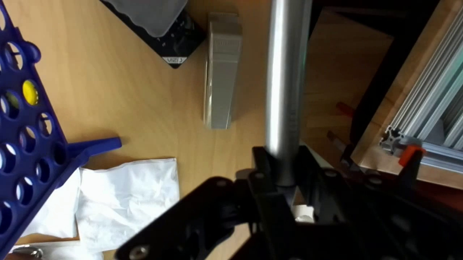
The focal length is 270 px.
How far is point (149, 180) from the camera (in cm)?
39.3
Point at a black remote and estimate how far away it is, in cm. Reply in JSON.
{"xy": [181, 41], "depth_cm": 28.4}
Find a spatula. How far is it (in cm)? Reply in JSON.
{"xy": [288, 79], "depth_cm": 13.5}
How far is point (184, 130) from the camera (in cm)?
36.8
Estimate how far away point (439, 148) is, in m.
0.42
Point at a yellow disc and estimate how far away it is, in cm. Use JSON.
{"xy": [30, 92], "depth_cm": 26.4}
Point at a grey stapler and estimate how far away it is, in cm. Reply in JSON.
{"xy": [223, 76], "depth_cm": 28.8}
